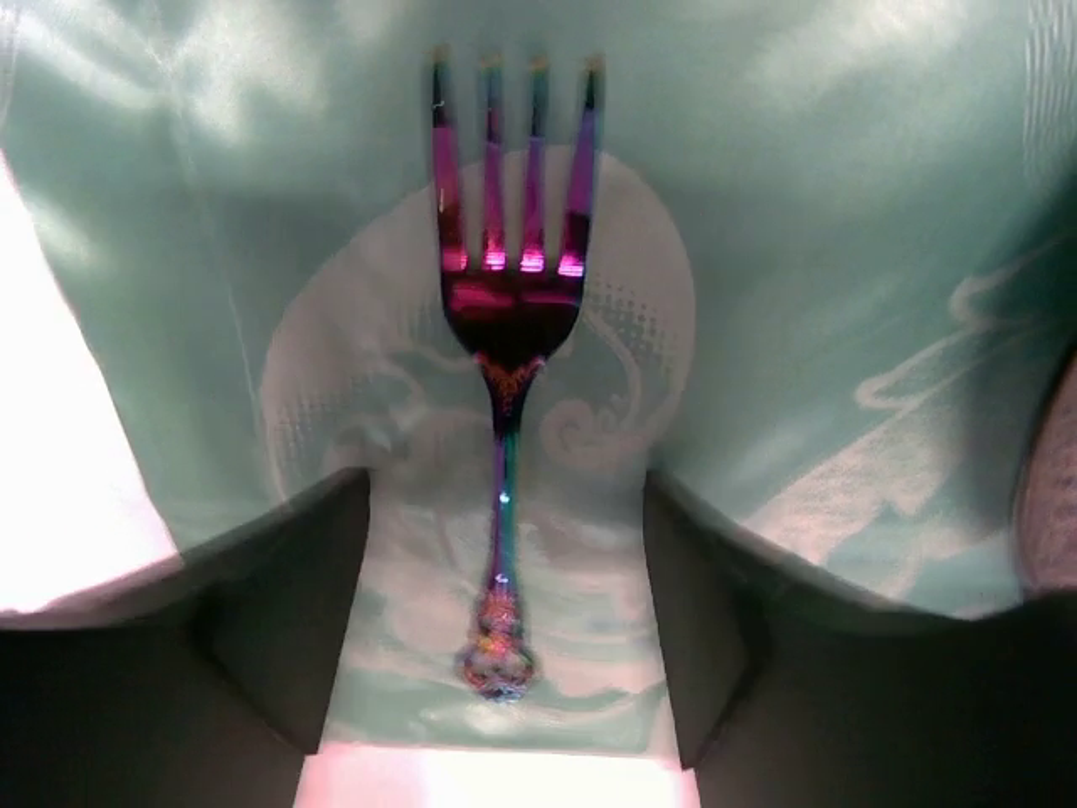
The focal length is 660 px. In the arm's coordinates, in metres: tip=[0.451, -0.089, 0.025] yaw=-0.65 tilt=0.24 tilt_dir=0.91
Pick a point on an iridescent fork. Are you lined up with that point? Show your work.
Iridescent fork: at (510, 307)
Spot straight below the gripper: (502, 480)
Error right in the picture ~ 0.003 m
Error up in the picture ~ 0.046 m
Picture right, in the arm's axes = (cos(yaw), sin(yaw)) = (cos(-0.65), sin(-0.65)) = (0.796, -0.605)
Picture up, in the arm's axes = (-sin(yaw), cos(yaw)) = (0.605, 0.796)
Move = error right * picture right + error up * picture up = 0.003 * (0.796, -0.605) + 0.046 * (0.605, 0.796) = (0.030, 0.035) m
New position = tip + move = (0.451, -0.089) + (0.030, 0.035) = (0.481, -0.054) m
Distance to move = sqrt(0.030**2 + 0.035**2) = 0.046 m
Lined up (within 0.02 m)? 0.046 >= 0.02, so no
